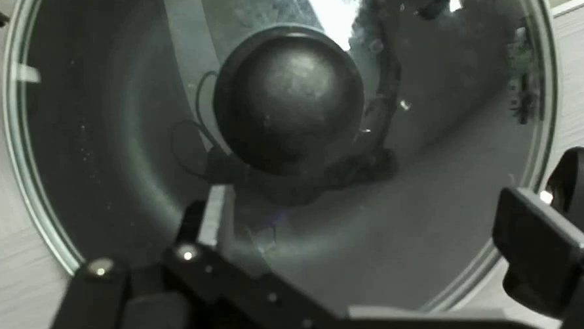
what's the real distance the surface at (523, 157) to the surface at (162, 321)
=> 19.1 cm
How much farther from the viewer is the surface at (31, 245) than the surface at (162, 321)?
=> 21.3 cm
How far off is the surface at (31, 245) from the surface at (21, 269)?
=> 1.8 cm
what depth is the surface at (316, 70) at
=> 16.8 cm
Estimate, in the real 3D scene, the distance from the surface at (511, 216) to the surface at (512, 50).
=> 10.8 cm
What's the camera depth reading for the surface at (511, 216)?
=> 15.5 cm
